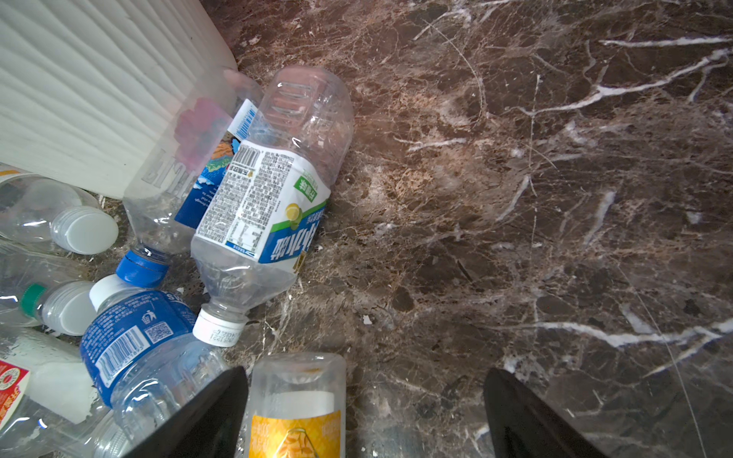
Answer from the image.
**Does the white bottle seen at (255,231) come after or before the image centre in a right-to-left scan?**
After.

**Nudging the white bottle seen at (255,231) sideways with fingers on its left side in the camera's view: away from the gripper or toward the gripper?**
Toward the gripper.

